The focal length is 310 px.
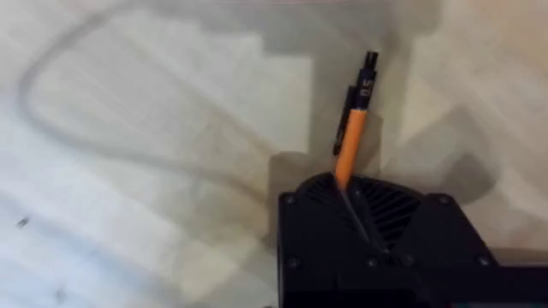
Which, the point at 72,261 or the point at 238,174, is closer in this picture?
the point at 238,174

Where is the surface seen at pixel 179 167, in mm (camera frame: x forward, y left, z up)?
(205, 61, -7)

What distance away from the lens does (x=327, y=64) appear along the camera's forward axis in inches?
7.29

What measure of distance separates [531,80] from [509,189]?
2.90 inches

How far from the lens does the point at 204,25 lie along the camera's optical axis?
176mm

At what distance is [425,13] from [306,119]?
9.0 centimetres

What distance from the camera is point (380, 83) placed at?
7.47 inches

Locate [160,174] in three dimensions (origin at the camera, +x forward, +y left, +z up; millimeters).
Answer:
(207, 74, -12)

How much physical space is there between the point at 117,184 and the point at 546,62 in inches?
11.02

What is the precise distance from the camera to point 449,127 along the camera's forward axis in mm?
200

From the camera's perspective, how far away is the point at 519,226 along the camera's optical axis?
0.741 ft

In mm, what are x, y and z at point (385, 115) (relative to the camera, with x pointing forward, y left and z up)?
(197, -72, 26)

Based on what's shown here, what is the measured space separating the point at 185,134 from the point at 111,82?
0.171 ft

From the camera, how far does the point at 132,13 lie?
173mm

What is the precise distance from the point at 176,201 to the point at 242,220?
1.86 inches

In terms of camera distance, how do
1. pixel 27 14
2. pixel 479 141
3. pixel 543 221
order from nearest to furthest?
1. pixel 27 14
2. pixel 479 141
3. pixel 543 221

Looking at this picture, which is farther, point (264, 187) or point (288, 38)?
point (264, 187)

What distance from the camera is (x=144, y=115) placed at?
0.633 feet

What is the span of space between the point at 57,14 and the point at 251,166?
13.9 centimetres

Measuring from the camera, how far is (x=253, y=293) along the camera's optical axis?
0.244 meters

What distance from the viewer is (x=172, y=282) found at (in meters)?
0.239

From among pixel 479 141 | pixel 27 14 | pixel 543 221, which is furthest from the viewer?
pixel 543 221

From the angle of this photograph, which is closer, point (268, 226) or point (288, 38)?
point (288, 38)
